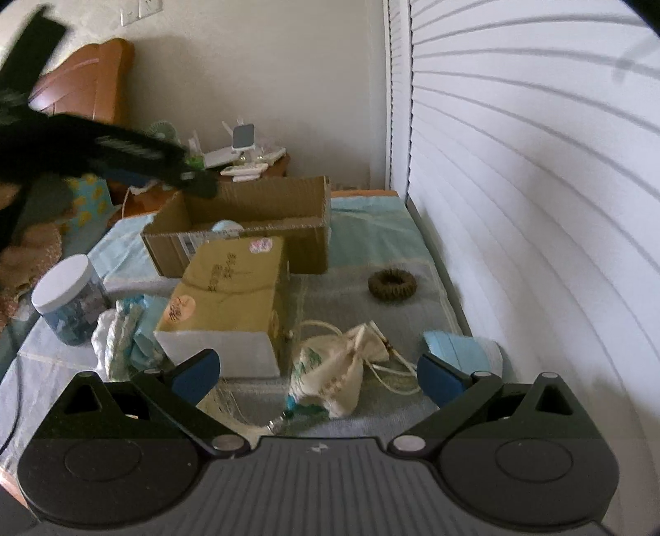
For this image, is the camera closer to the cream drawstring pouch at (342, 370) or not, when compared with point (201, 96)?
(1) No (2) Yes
(2) Yes
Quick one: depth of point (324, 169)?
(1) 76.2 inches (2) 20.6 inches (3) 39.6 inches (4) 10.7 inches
(3) 39.6 inches
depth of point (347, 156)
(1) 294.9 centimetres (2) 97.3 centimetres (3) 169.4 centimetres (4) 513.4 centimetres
(2) 97.3 centimetres
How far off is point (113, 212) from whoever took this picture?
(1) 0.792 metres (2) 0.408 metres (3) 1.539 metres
(1) 0.792 metres
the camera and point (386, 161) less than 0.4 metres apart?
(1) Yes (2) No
(2) No
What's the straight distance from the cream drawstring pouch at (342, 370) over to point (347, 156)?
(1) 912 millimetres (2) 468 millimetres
(1) 912 millimetres
